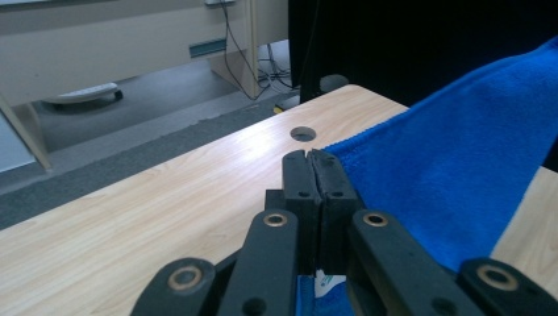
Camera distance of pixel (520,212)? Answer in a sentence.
The distance between the camera and pixel (520,212) comes out to 40.2 centimetres.

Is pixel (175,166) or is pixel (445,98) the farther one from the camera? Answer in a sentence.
Looking at pixel (175,166) and pixel (445,98), the one further back is pixel (175,166).

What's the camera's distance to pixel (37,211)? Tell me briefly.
Pixel (37,211) has a depth from the camera of 111.1 centimetres.

